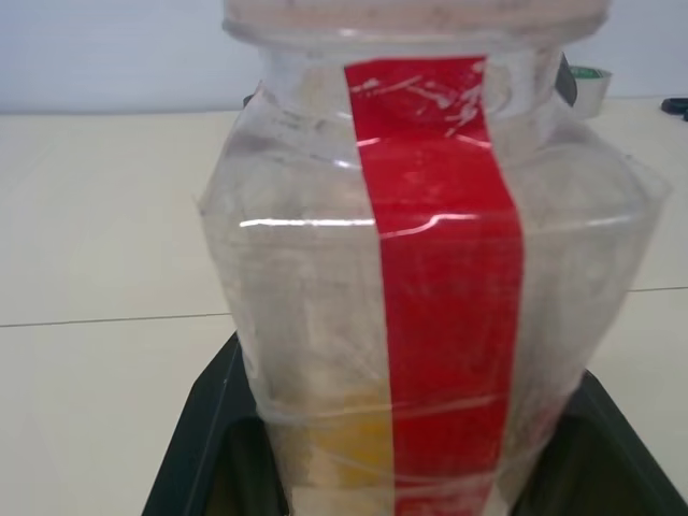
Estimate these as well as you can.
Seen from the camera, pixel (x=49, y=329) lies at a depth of 21.4 cm.
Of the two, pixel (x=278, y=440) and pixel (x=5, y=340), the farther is pixel (x=5, y=340).
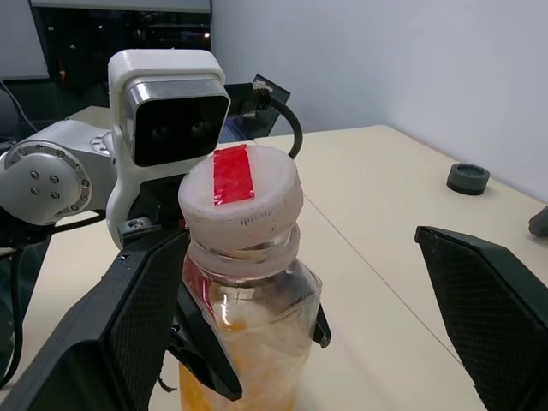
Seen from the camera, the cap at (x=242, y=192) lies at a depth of 10.4 cm.
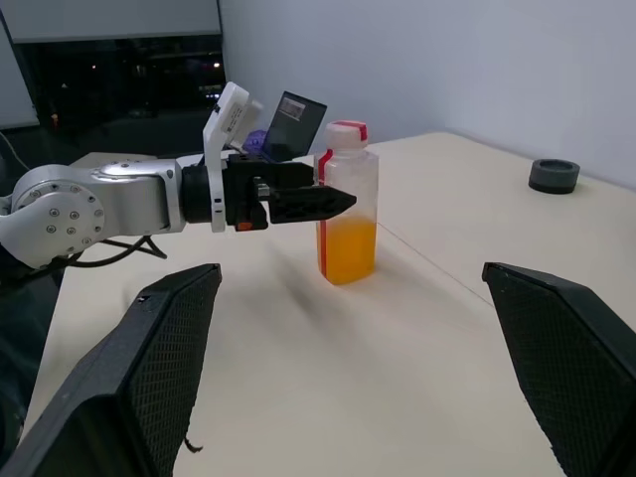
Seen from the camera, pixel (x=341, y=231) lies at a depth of 36.6 cm.
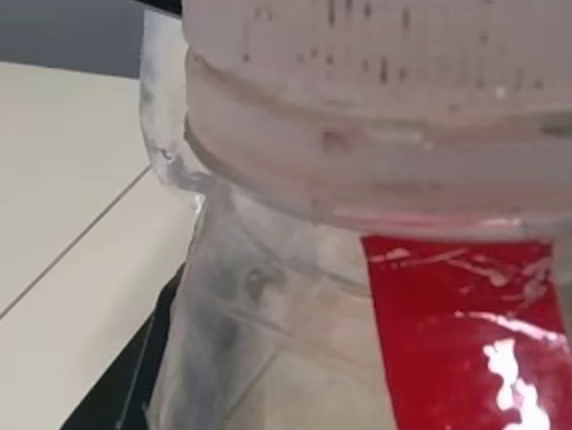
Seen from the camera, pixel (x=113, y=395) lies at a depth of 7.1 cm.
